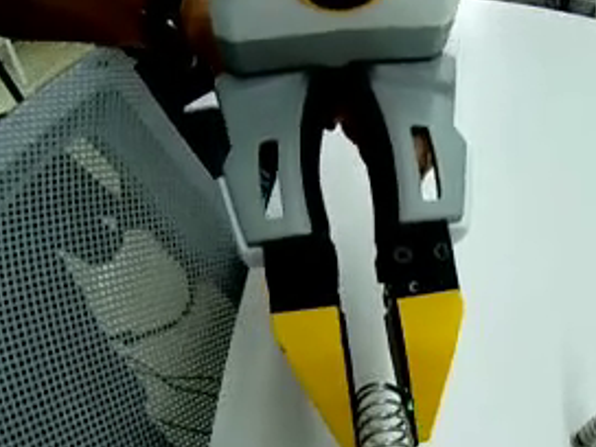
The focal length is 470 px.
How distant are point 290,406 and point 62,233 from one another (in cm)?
14.7

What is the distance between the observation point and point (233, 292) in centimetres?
30.3

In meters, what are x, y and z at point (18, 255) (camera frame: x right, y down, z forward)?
(-0.135, 0.011, 0.192)

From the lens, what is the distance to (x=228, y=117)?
0.153m

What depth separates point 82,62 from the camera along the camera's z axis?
0.726 ft

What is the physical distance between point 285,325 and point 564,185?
28.5 centimetres

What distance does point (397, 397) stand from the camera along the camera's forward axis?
0.426 feet

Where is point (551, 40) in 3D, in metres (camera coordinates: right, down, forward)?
(0.315, -0.250, 0.507)

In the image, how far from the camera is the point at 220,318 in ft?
0.949

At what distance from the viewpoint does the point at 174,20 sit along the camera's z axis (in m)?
0.205

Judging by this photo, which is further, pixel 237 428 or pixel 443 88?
pixel 237 428

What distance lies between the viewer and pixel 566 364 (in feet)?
0.720

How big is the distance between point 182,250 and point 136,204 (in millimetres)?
42

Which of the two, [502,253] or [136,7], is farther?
[502,253]

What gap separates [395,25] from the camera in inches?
5.23

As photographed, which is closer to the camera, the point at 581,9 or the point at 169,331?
the point at 169,331

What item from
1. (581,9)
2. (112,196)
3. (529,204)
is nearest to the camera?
(112,196)

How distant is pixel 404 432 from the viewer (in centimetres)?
12.0

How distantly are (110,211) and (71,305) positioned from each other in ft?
0.184

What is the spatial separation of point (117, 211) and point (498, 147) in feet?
0.959

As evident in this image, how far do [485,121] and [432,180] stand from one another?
27.8 centimetres

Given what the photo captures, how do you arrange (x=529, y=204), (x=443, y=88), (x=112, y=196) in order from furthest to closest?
1. (x=529, y=204)
2. (x=112, y=196)
3. (x=443, y=88)

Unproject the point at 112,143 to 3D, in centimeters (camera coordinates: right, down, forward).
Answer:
(-10.4, -4.5, 24.0)
